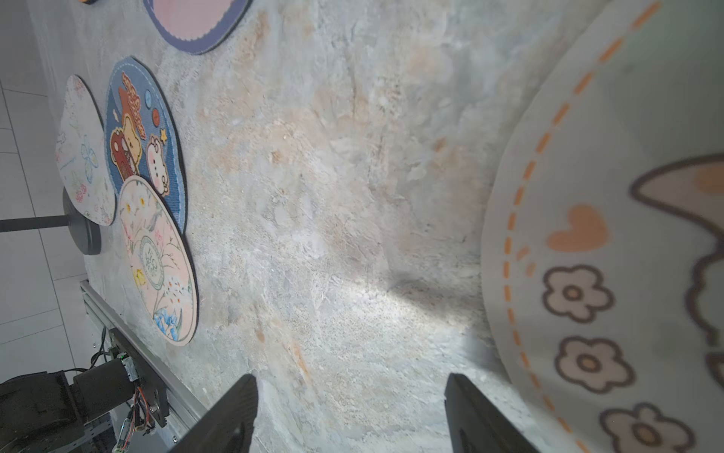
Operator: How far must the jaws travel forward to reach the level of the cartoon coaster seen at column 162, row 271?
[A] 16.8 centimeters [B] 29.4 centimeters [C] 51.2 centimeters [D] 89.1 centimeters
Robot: A
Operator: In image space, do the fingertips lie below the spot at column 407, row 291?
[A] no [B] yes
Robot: B
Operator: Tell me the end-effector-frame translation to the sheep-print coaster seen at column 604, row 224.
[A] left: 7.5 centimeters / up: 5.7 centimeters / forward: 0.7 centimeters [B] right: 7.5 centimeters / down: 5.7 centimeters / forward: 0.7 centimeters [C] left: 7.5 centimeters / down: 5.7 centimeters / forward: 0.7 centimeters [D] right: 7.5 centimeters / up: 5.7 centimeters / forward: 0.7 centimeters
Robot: D
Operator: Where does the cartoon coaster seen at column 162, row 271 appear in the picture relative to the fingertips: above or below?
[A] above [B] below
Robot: A
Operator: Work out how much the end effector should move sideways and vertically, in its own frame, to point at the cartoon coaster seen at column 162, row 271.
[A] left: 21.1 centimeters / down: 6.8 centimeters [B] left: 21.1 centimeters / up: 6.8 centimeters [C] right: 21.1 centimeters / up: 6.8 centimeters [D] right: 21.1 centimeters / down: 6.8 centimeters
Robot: A
